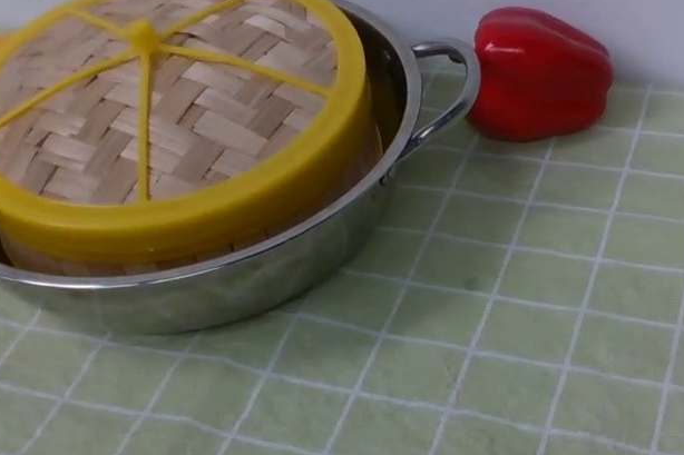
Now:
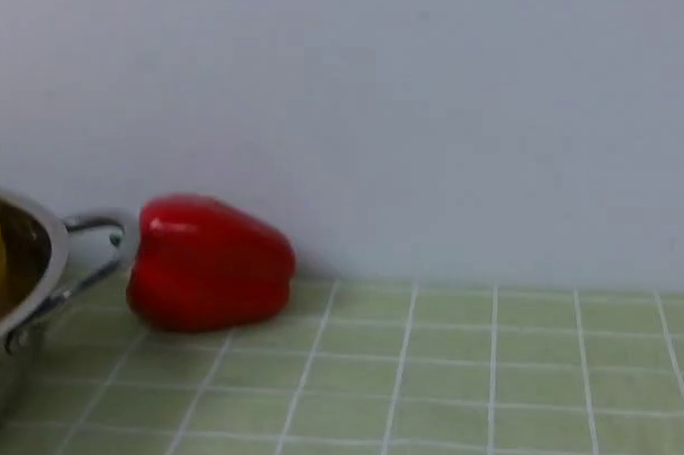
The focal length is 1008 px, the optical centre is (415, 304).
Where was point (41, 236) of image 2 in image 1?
[394, 59]
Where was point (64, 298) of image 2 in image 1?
[422, 138]
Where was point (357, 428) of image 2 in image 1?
[665, 254]
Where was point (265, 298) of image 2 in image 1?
[583, 111]
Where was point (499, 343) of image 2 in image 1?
out of view
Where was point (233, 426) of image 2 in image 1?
[557, 244]
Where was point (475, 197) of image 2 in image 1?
out of view
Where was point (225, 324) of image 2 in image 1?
[548, 134]
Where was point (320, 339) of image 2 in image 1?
[634, 154]
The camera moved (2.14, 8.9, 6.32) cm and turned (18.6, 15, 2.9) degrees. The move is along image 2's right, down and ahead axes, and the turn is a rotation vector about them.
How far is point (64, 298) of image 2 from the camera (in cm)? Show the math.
Match in image 1: (422, 138)
Lens distortion: small
With the camera's turn undone = (422, 138) rotated by (-18.6, -15, -2.9) degrees = (150, 477)
Shift in y = 477 - 298 = 179 px
Pixels from centre = 477 - 304 = 173 px
Depth = (focal length * move down - pixels from centre * move ahead) / shift = (1008 * 8.9 - 173 * 6.32) / 179 = (8971.2 - 1093.36) / 179 = 7877.84 / 179 = 44.0 cm
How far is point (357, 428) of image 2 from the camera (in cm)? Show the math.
Match in image 1: (665, 254)
Lens distortion: small
With the camera's turn undone = (665, 254) rotated by (-18.6, -15, -2.9) degrees = (404, 581)
Shift in y = 581 - 428 = 153 px
Pixels from centre = 581 - 304 = 277 px
Depth = (focal length * move down - pixels from centre * move ahead) / shift = (1008 * 8.9 - 277 * 6.32) / 153 = (8971.2 - 1750.64) / 153 = 7220.56 / 153 = 47.2 cm
